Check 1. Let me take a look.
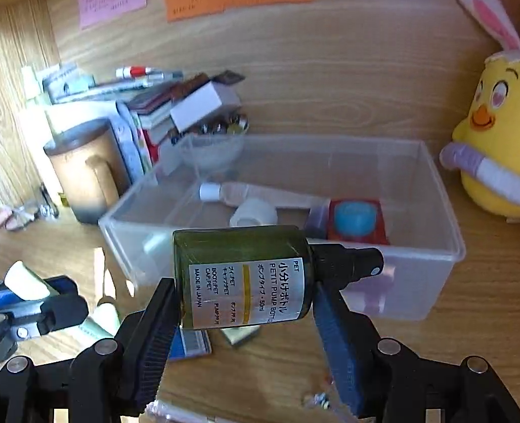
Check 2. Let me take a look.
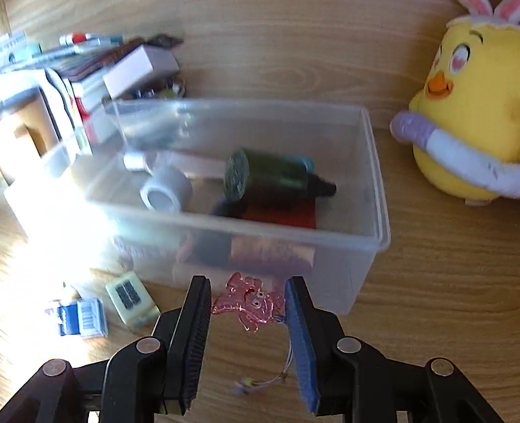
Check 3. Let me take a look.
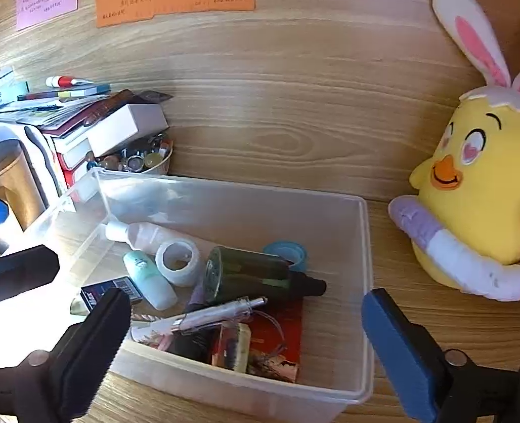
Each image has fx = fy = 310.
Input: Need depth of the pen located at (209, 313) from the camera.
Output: 19.2 centimetres
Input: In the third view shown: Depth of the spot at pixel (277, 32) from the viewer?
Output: 28.3 centimetres
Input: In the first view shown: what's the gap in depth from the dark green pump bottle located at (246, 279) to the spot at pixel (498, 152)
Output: 11.6 centimetres
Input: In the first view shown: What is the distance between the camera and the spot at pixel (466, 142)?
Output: 27.2 centimetres
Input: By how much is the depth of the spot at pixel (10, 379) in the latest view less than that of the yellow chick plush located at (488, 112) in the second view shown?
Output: 13.2 centimetres
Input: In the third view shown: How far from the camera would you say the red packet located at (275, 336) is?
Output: 19.3 centimetres
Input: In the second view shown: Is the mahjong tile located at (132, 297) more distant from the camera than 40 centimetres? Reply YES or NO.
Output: NO
